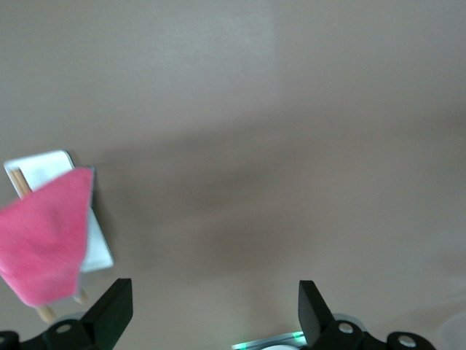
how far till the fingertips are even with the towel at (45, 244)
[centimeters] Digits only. 25.1
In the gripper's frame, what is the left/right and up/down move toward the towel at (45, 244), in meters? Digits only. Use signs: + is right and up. (-0.275, -0.060)
